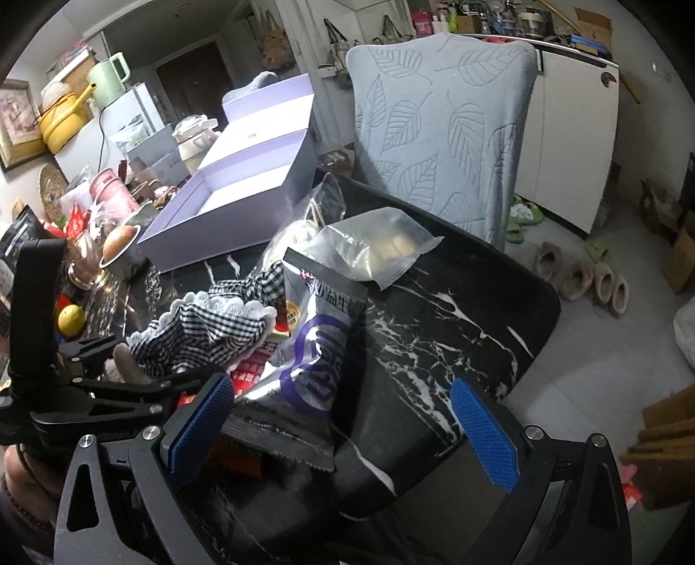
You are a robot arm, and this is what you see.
<question>Given pixel column 233, row 380 and pixel column 299, row 199, return the one closer to the camera.</question>
<answer>pixel column 233, row 380</answer>
<question>Which of pixel column 388, row 410 and pixel column 428, row 322 is at the front, depth-wise?</question>
<answer>pixel column 388, row 410</answer>
<question>Distance, pixel column 299, row 199 to pixel column 352, row 437?</question>
<answer>241 mm</answer>
<question>Depth of pixel column 352, row 437 from the viewer?</question>
<answer>137 mm</answer>
